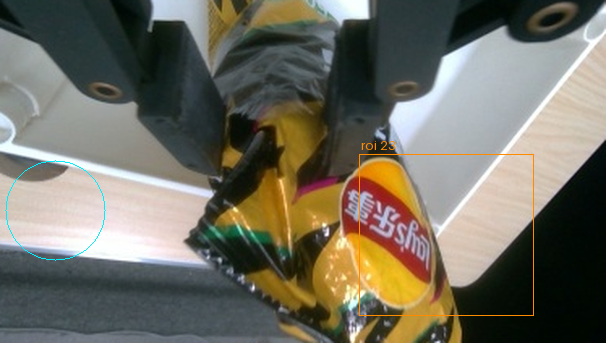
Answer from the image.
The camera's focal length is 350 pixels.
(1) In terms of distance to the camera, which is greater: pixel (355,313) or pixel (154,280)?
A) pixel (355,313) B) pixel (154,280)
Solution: B
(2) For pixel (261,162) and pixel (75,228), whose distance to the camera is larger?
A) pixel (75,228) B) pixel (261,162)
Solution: A
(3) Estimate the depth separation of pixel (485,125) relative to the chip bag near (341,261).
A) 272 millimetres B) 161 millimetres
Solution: B
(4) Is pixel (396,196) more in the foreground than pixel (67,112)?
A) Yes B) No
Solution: A
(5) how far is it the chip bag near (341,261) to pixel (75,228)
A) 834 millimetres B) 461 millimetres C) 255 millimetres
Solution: C
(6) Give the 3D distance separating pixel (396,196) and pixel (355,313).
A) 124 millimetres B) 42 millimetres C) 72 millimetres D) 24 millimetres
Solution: B
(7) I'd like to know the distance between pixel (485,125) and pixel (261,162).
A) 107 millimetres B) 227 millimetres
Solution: B
